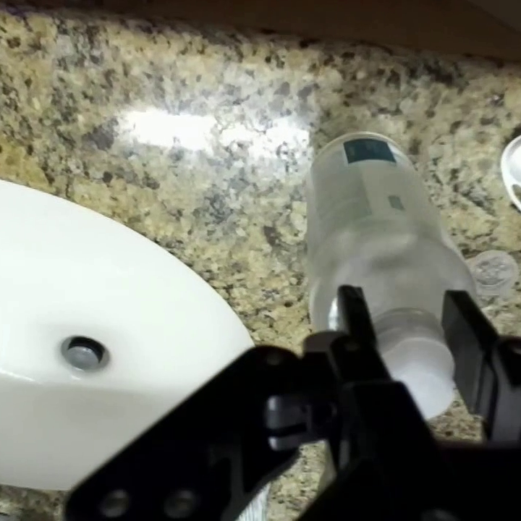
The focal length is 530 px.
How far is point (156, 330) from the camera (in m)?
0.402
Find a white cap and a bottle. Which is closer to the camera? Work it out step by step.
White cap: pixel (409, 330), depth ≈ 16.0 cm
Bottle: pixel (383, 250), depth ≈ 19.2 cm
Compare the depths: 16.0 < 19.2
Closer: white cap
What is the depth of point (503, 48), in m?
0.302
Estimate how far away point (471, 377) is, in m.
0.144
